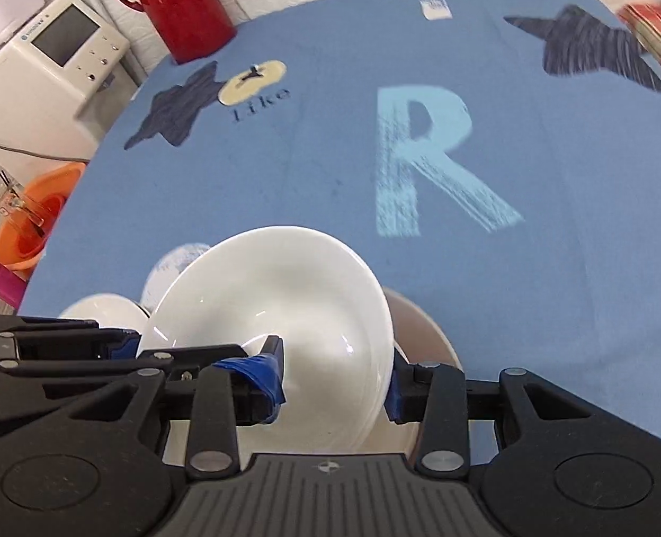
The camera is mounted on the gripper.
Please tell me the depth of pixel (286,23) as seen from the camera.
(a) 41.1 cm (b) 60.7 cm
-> b
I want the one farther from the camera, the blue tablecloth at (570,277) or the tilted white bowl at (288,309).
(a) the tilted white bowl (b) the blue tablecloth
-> b
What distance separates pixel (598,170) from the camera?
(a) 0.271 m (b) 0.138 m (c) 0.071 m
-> a
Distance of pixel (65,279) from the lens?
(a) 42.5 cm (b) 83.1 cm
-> a
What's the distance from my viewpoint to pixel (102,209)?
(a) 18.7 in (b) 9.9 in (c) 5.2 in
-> a
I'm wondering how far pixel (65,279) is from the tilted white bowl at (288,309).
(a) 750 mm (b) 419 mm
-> b
